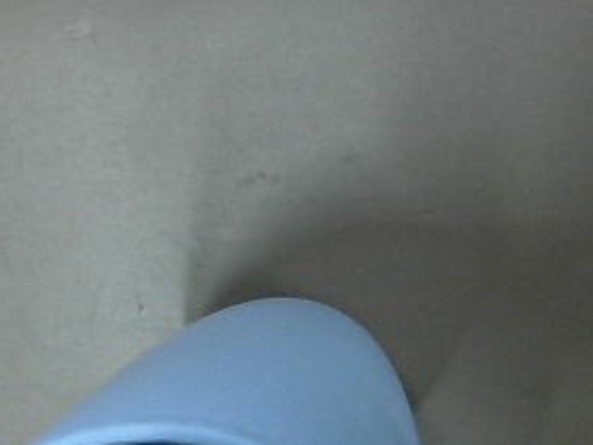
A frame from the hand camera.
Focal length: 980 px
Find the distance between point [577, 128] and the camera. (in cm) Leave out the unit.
22.1
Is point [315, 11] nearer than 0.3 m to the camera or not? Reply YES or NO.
YES
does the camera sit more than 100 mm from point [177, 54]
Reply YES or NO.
YES
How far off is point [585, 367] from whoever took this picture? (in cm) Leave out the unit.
23.3
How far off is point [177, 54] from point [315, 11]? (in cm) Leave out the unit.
3.4
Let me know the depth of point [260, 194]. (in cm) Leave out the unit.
23.8
